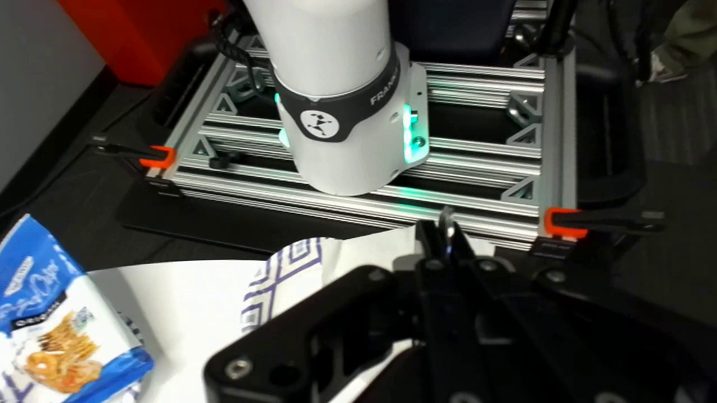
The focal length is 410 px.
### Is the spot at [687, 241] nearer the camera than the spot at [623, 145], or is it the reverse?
Closer: the spot at [623, 145]

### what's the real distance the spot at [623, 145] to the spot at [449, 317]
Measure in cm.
It comes to 47.3 centimetres.

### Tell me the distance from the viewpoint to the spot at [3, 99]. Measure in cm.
About 146.5 centimetres from the camera.

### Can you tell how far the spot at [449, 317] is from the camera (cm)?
The camera is 9.5 centimetres from the spot at [449, 317].

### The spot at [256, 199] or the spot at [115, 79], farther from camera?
The spot at [115, 79] lies farther out.

